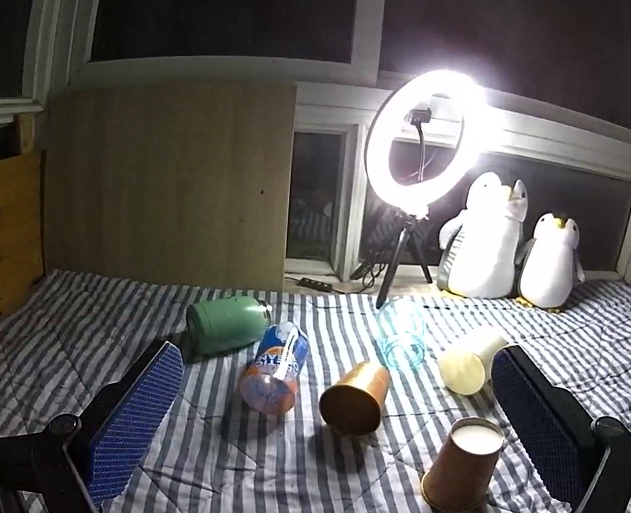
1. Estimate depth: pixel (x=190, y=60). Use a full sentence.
From the lens, pixel (x=190, y=60) is about 668 millimeters away.
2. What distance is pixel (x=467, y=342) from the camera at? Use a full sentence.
From where the picture was taken, pixel (x=467, y=342) is about 479 millimeters away.
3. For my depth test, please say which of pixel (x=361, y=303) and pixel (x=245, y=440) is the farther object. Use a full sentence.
Of the pair pixel (x=361, y=303) and pixel (x=245, y=440), the one farther out is pixel (x=361, y=303).
